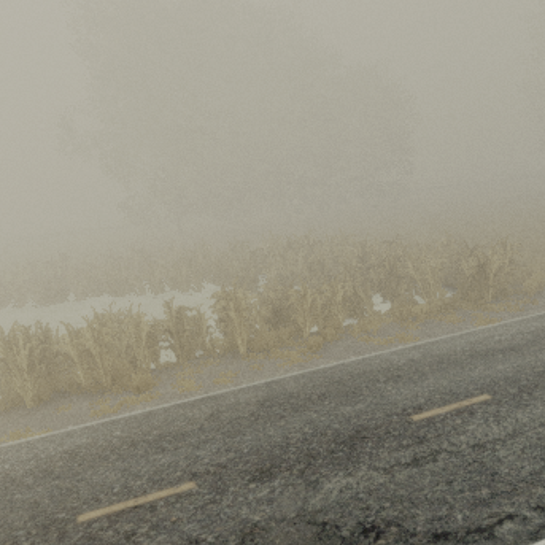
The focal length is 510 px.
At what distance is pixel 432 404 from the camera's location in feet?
30.9

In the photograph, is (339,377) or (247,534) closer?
(247,534)

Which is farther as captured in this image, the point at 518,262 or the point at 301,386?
the point at 518,262

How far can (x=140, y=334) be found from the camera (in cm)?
1347

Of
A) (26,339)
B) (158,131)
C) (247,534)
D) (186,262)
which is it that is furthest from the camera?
(158,131)

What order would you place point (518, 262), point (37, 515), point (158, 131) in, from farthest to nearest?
point (158, 131), point (518, 262), point (37, 515)

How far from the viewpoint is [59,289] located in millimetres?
25184

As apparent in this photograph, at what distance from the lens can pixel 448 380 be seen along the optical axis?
34.2 feet

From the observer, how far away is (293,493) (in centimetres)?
710

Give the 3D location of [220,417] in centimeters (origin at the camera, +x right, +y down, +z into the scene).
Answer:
(-106, 294, 995)

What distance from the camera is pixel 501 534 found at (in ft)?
19.3

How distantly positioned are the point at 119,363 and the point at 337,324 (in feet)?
20.3

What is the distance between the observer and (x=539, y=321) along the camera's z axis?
13.7 metres

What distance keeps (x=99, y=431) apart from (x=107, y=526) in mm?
3442

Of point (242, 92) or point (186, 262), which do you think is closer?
point (186, 262)

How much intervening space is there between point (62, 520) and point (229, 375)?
6.15 m

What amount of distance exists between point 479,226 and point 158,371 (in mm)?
25086

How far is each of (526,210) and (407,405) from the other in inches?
1232

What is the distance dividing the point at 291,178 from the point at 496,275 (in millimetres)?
29186
